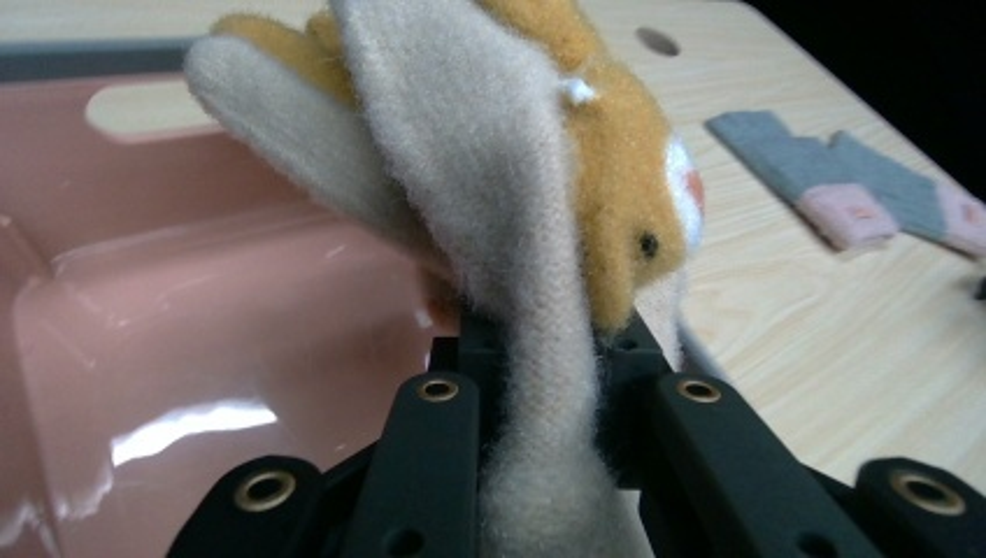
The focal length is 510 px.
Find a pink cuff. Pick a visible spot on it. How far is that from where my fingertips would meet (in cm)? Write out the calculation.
Where the fingertips would meet: at (536, 312), depth ~ 11.4 cm
Pink cuff: at (840, 208), depth ~ 38.7 cm
Ahead = object depth - fingertip depth = 38.7 - 11.4 = 27.3 cm
Right of the fingertips ~ 25.9 cm
Down from the fingertips ~ -6.3 cm
Distance = sqrt(ahead**2 + right**2 + down**2) = sqrt(27.3**2 + 25.9**2 + (-6.3)**2) = 38.2 cm
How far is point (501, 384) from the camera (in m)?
0.085
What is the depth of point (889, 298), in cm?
37.6
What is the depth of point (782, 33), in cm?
61.6
